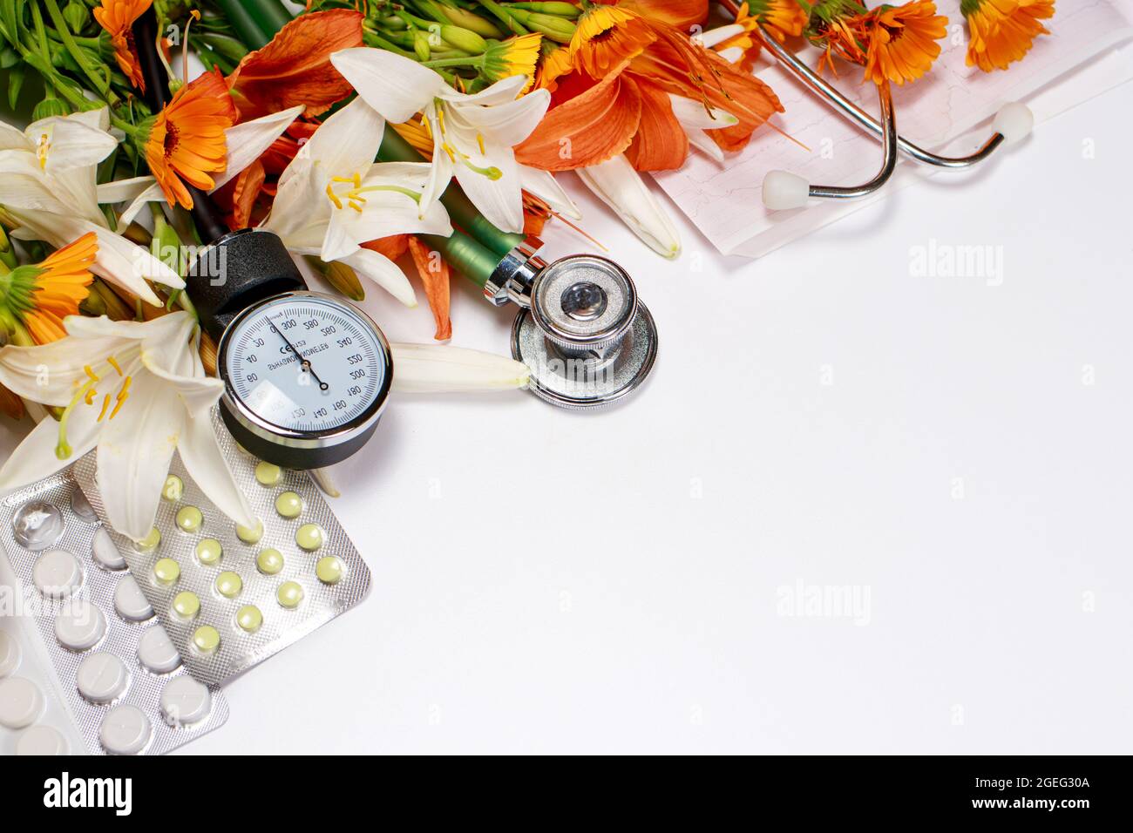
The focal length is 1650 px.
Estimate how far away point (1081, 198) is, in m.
0.604
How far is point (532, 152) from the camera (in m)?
0.530
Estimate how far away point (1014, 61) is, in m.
0.600
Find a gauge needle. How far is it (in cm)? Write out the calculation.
Location: (301, 358)
Endpoints: (268, 319), (325, 389)
Span in pixels = √((325 − 268)² + (389 − 319)²) = 90 px
Physical span ≈ 2.7 cm
Distance = focal length × physical span / span in pixels = 1650 × 2.7 / 90 = 49.5 cm
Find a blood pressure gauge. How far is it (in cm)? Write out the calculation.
Location: (289, 355)
Endpoints: (219, 240), (348, 455)
Span in pixels = √((348 − 219)² + (455 − 240)²) = 251 px
Physical span ≈ 7.6 cm
Distance = focal length × physical span / span in pixels = 1650 × 7.6 / 251 = 50.0 cm
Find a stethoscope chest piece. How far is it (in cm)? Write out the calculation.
Location: (585, 334)
Endpoints: (576, 255), (593, 407)
Span in pixels = √((593 − 576)² + (407 − 255)²) = 153 px
Physical span ≈ 5.1 cm
Distance = focal length × physical span / span in pixels = 1650 × 5.1 / 153 = 55.0 cm
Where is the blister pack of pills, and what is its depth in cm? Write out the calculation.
Location: (239, 565)
Endpoints: (76, 478), (363, 596)
Span in pixels = √((363 − 76)² + (596 − 478)²) = 310 px
Physical span ≈ 9.7 cm
Distance = focal length × physical span / span in pixels = 1650 × 9.7 / 310 = 51.6 cm
